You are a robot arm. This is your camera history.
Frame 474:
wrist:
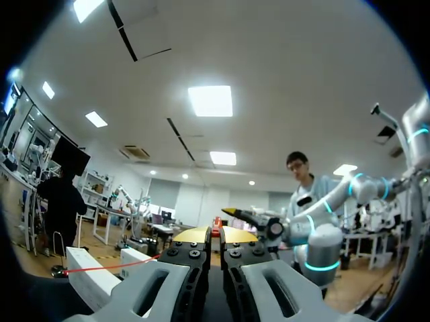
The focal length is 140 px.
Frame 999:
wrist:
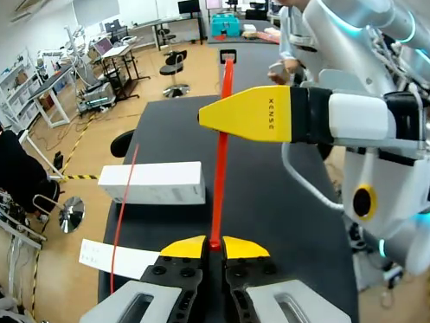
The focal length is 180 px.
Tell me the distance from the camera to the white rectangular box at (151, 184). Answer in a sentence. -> Measured from the camera, the white rectangular box at (151, 184) is 0.41 meters away.
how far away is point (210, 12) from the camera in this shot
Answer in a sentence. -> The depth of point (210, 12) is 3.31 meters.
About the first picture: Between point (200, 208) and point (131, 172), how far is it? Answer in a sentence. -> The vector from point (131, 172) to point (200, 208) has a length of 3.16 meters.
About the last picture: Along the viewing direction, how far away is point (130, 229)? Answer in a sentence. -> The picture puts point (130, 229) at a depth of 0.45 meters.
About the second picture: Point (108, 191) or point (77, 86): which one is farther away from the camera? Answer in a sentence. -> Checking point (108, 191) against point (77, 86), the farther from the camera turns out to be point (77, 86).
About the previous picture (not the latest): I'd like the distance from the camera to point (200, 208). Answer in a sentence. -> Point (200, 208) sits 5.09 meters from the camera.
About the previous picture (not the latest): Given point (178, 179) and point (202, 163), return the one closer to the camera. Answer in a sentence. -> Between point (178, 179) and point (202, 163), the one more in the foreground is point (202, 163).
